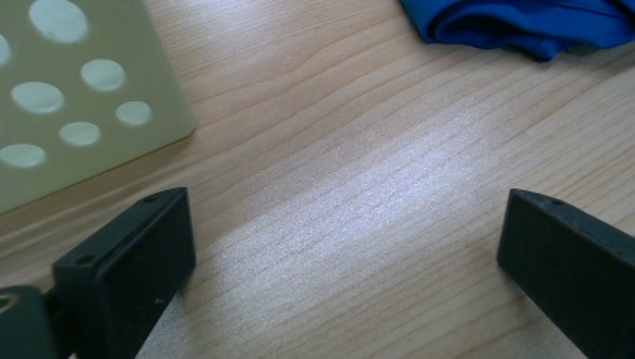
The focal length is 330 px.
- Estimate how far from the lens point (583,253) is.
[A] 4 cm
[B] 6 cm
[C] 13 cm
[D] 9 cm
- [B]
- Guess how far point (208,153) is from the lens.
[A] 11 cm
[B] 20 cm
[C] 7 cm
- [A]
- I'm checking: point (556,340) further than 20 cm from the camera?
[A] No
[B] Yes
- [A]
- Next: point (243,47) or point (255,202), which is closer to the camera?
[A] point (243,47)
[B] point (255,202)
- [B]
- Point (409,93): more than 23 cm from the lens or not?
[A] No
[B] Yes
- [A]
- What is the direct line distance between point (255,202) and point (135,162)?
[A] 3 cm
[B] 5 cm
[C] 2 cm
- [B]
